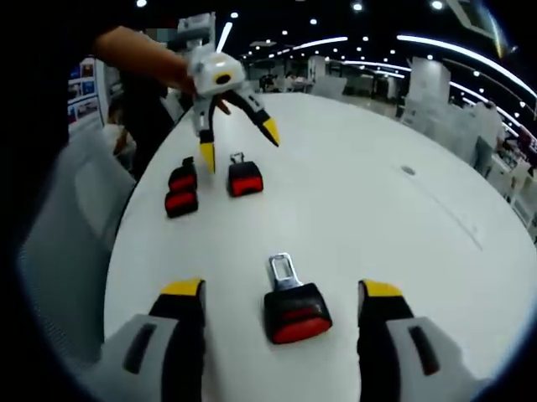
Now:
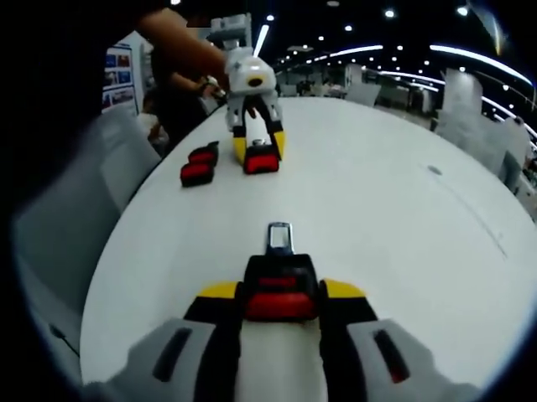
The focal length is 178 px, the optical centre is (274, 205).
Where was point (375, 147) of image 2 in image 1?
[350, 150]
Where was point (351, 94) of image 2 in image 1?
[316, 87]
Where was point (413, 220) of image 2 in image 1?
[394, 228]
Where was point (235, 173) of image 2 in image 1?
[220, 197]
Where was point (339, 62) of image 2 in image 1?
[302, 54]
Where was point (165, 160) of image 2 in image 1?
[140, 183]
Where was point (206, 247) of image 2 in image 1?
[213, 284]
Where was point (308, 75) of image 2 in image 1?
[270, 69]
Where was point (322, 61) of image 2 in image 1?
[285, 54]
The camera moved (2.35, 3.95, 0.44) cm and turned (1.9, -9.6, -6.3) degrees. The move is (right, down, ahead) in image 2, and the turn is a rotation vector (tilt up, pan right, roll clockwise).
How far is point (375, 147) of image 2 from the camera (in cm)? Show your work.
Same point in image 1: (350, 150)
Lens distortion: too large to triangulate
Depth ≈ 35.9 cm
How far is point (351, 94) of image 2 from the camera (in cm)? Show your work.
Same point in image 1: (316, 87)
Lens distortion: too large to triangulate
Depth ≈ 133.1 cm
